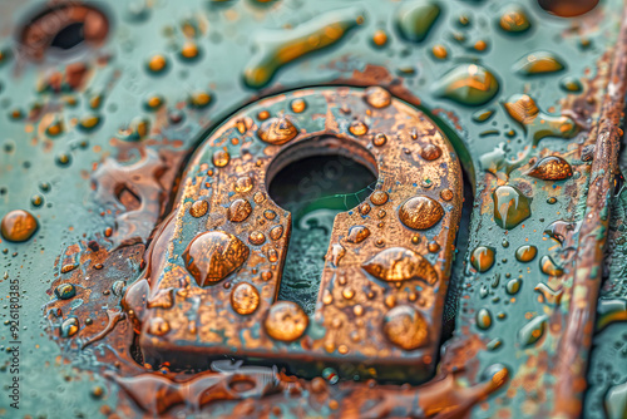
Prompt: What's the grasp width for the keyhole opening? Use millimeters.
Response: Maybe 8 mm.

